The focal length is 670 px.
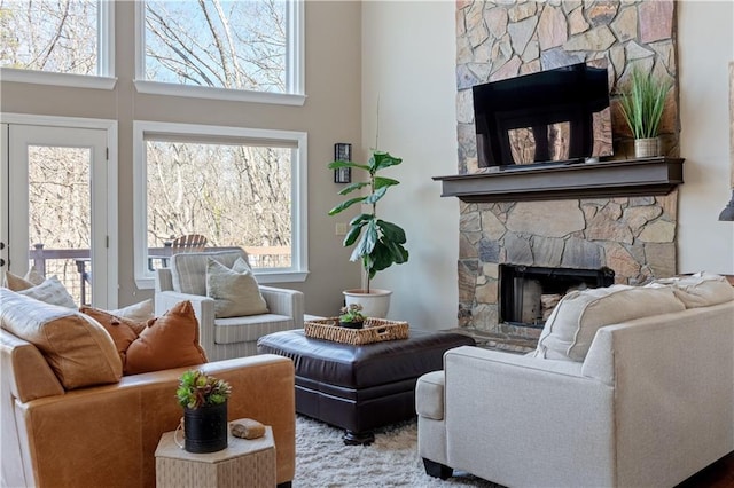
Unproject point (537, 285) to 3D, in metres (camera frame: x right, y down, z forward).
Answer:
(1.33, 0.33, 5.23)

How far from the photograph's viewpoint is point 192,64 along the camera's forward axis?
5977 millimetres

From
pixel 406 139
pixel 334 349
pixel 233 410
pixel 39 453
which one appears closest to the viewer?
pixel 39 453

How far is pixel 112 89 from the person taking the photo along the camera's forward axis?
18.2 ft

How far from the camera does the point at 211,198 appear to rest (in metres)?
6.07

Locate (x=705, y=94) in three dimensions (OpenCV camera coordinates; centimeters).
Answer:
(207, -91, 408)

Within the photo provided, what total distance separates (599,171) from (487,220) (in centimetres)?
116

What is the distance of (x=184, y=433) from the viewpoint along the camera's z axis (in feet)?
6.85

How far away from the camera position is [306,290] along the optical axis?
6469 mm

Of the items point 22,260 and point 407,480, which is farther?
point 22,260

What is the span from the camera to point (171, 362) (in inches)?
93.3

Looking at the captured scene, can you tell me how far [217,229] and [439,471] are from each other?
12.8ft

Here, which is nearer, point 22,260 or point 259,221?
point 22,260

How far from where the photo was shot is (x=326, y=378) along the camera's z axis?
3303 mm

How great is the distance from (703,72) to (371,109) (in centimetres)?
324

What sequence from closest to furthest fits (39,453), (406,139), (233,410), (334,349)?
(39,453) < (233,410) < (334,349) < (406,139)

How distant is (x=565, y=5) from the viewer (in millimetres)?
4809

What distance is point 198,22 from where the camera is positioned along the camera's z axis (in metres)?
6.04

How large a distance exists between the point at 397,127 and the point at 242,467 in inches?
183

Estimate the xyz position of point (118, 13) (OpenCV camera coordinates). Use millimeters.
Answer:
(-2067, -1924, 5566)

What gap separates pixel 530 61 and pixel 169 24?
3130mm

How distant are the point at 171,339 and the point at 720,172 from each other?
11.0 ft
